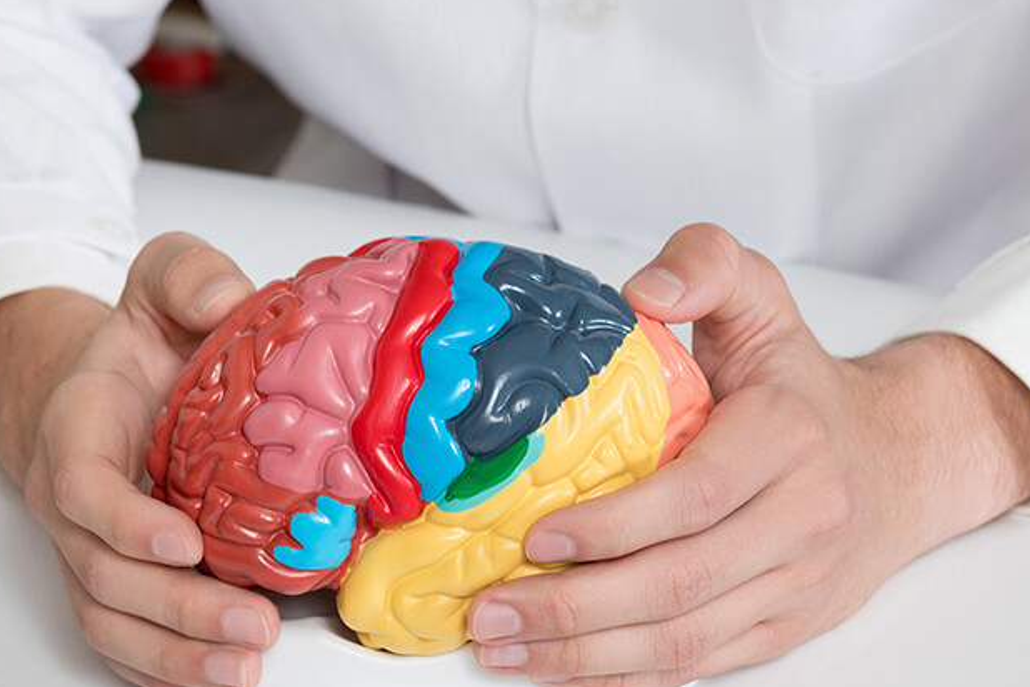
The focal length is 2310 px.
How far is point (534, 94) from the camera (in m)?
0.91
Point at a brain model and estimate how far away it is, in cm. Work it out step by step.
Position in the image: (414, 424)
Endpoints: (159, 494), (684, 354)
Apparent span = sqrt((684 - 159)^2 + (494 - 354)^2) = 543 px
Physical span ≈ 15.4 cm
Depth = focal length * physical span / apparent span = 2310 * 15.4 / 543 = 65.5 cm
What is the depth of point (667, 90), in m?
0.90
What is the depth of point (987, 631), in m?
0.69
